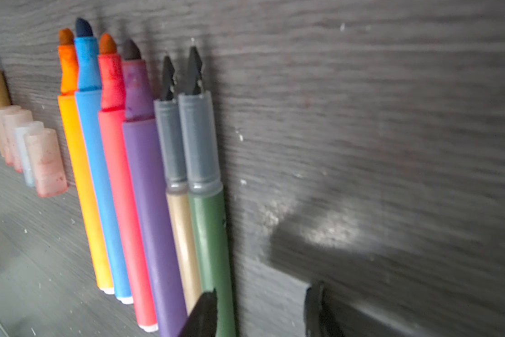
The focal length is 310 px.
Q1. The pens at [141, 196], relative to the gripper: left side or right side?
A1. left

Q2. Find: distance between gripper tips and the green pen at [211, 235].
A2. 0.026 m

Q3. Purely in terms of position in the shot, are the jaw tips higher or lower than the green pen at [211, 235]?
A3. lower

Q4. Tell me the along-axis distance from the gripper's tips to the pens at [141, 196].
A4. 0.030 m

